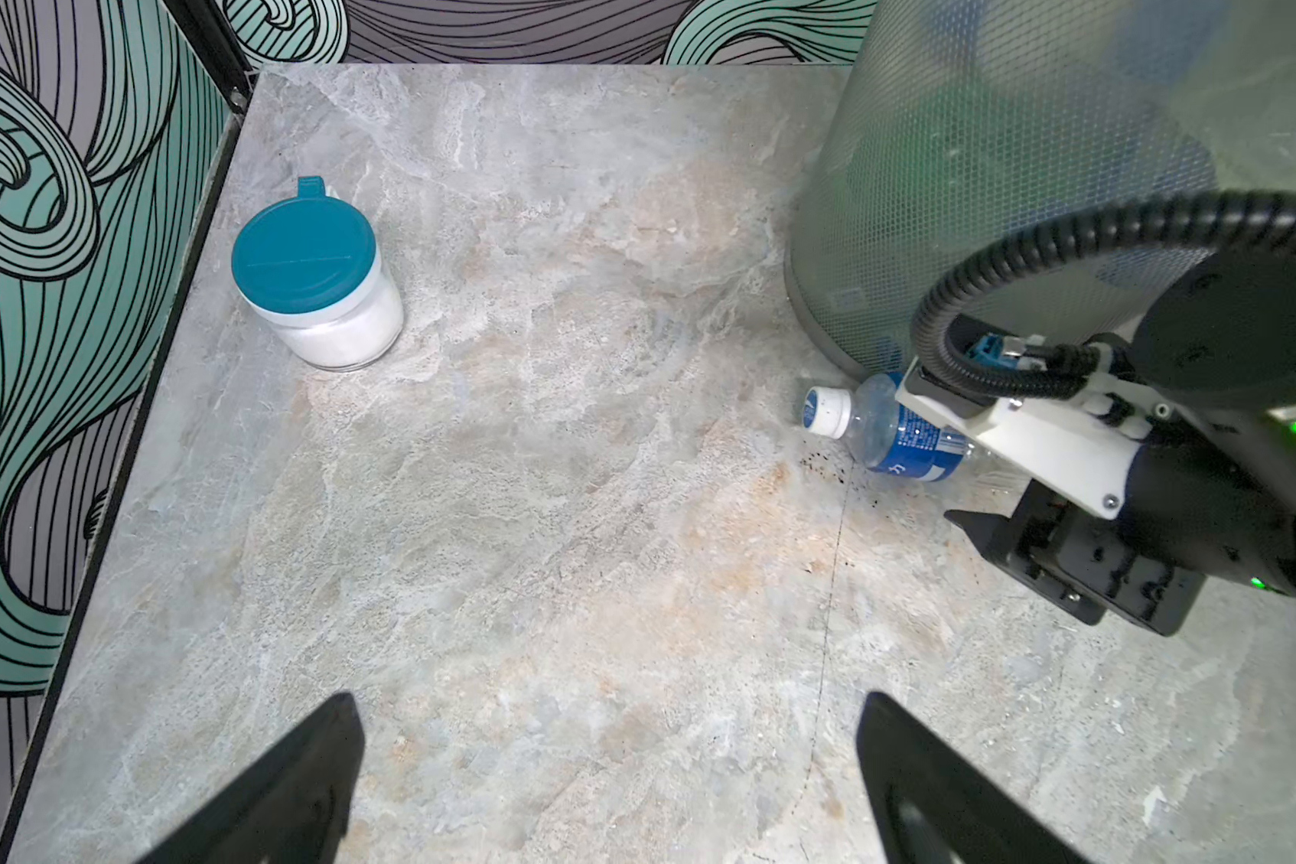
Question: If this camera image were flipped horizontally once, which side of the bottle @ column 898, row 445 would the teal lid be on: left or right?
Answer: right

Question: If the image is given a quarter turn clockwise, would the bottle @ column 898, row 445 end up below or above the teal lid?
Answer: below

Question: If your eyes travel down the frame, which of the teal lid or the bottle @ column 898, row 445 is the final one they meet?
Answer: the bottle

